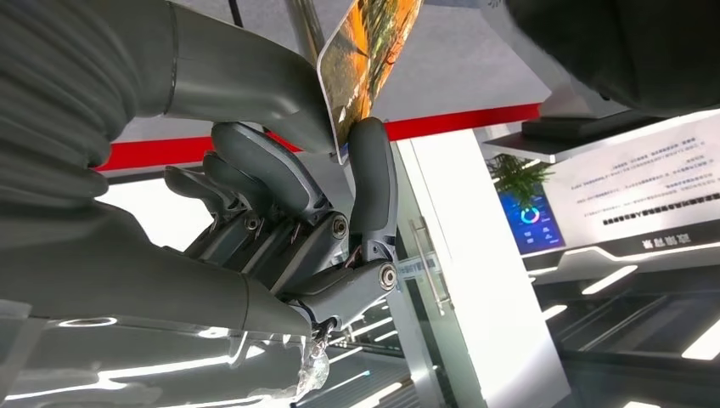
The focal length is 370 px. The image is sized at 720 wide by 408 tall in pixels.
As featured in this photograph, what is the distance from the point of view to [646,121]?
75.0cm
